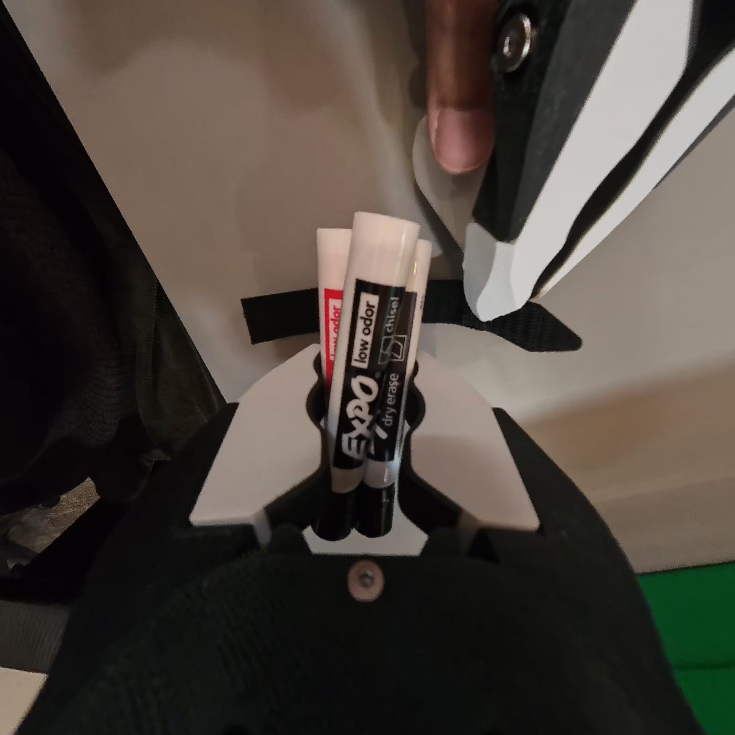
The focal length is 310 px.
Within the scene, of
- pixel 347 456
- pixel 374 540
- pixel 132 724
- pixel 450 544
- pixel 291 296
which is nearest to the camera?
pixel 132 724

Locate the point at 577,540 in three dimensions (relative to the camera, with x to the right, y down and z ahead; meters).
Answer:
(0.042, 0.034, 0.061)

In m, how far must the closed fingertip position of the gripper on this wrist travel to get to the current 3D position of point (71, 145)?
0.254

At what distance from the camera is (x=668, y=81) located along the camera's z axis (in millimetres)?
60

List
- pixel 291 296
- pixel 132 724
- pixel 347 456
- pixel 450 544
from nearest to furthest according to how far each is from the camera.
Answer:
pixel 132 724 < pixel 450 544 < pixel 347 456 < pixel 291 296

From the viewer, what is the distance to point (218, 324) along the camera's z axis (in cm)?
17.0

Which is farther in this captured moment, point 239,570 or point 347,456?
point 347,456

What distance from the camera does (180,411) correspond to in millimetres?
272

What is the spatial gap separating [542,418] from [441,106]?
0.153 meters

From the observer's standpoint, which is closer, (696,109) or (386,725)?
(386,725)

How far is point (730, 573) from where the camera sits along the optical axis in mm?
183

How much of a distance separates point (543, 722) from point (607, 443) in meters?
0.172

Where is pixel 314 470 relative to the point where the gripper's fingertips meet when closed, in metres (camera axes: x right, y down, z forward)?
(-0.012, 0.031, -0.072)

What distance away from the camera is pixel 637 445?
0.168 metres

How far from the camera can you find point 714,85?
6.9cm

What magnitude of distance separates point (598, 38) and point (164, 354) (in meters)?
0.290

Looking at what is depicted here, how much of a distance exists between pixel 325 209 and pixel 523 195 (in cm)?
10.0

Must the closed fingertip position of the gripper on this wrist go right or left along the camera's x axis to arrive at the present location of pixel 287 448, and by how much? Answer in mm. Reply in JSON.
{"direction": "left", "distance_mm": 20}

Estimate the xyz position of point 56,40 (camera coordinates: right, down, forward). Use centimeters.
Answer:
(-13.0, -13.7, 12.9)

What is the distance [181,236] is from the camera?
15.5 centimetres

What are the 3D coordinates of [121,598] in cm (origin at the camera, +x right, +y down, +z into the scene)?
(-4.1, 3.8, 5.1)

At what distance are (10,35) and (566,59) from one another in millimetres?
332

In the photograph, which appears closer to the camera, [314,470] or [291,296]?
[314,470]

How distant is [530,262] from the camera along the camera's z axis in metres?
0.091

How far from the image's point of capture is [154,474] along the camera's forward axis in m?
0.334

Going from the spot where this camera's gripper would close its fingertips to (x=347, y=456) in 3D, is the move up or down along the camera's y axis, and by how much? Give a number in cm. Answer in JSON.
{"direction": "down", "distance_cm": 3.8}

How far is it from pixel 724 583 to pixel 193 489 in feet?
0.945
